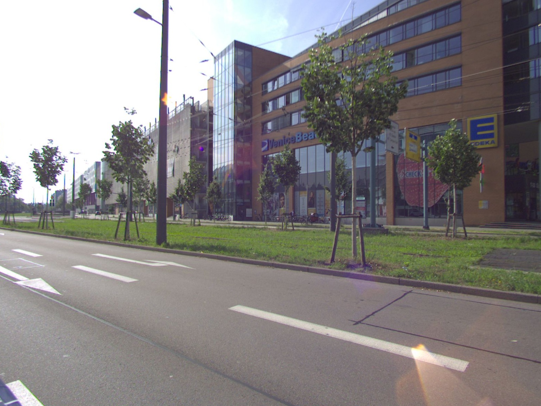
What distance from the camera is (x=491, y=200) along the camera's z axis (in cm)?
3299

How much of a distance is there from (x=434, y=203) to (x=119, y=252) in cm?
3327

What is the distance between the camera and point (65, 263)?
30.5 feet

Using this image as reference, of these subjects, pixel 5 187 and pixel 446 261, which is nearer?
pixel 446 261

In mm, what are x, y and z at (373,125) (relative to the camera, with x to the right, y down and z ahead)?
(2380, -1740, 8066)

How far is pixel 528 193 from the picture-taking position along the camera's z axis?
3601cm

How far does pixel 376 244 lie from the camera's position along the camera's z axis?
16.9 metres

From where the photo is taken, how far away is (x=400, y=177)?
38.7 m

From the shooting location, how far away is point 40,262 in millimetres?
9704

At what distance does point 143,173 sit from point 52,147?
41.2ft

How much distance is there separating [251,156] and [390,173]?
25.9 metres

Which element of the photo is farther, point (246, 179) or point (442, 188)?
point (246, 179)

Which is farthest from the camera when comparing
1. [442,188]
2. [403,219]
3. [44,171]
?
[403,219]

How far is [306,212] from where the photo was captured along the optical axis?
48.2 metres

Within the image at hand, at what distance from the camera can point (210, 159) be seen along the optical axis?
71.8m

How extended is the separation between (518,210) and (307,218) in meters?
21.4

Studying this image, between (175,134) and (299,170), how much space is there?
5756cm

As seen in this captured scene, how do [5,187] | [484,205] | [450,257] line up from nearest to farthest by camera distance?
1. [450,257]
2. [5,187]
3. [484,205]

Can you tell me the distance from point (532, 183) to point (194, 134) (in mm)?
55178

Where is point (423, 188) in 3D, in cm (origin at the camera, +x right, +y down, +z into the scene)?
(1617, -146, 3709)

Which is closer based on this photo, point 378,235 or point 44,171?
point 378,235

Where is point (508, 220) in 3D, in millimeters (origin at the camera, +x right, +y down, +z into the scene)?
(24593, 1790, 36660)

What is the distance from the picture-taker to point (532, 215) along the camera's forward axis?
1394 inches
